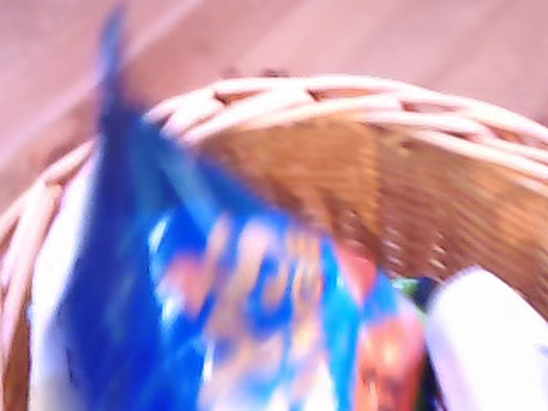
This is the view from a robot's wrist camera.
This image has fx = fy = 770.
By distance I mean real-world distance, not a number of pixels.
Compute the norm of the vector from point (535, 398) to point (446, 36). about 27.5 centimeters
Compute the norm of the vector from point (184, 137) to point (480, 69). about 21.1 centimeters
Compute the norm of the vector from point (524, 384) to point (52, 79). about 31.9 centimeters
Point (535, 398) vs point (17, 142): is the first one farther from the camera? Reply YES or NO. NO
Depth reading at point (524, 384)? about 15.4 centimeters
